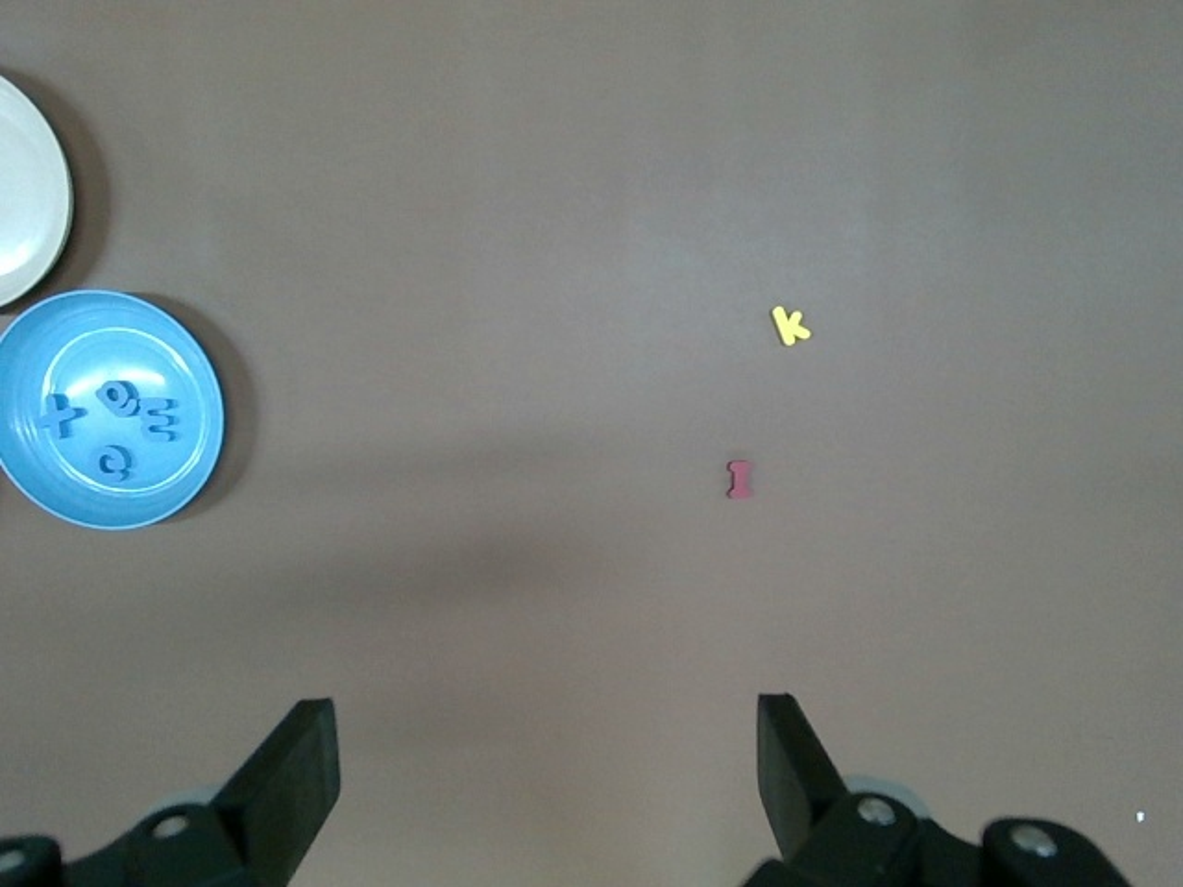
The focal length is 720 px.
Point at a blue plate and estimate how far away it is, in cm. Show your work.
Pixel: (113, 425)
Opposite edges: (111, 292), (111, 529)
Size in pixels = 529 - 292 = 237 px
True size ~ 19.8 cm
Depth = focal length * true size / size in pixels = 720 * 19.8 / 237 = 60.2 cm
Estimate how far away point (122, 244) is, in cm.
59.7
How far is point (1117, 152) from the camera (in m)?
0.580
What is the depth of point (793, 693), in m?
0.642
